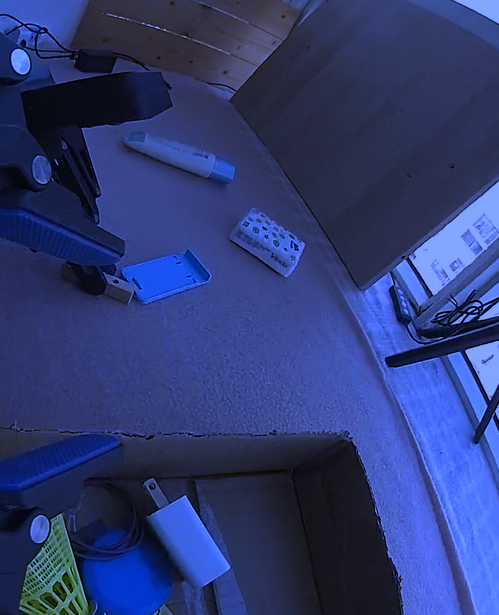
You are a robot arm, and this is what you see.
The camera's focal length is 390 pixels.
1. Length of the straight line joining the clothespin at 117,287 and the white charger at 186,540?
18.6 cm
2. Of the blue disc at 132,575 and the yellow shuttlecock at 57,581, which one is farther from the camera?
The blue disc
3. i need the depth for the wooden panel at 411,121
47.0 cm
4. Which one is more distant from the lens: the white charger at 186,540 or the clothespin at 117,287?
The clothespin
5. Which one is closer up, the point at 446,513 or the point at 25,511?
The point at 25,511
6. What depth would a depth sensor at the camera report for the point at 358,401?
35.8 cm
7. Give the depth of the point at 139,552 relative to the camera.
16.1 cm
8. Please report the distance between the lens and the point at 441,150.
43.7 cm
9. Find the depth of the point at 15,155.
6.6 cm
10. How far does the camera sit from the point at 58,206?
8.4 cm
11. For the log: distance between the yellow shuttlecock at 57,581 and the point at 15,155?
15.4 cm
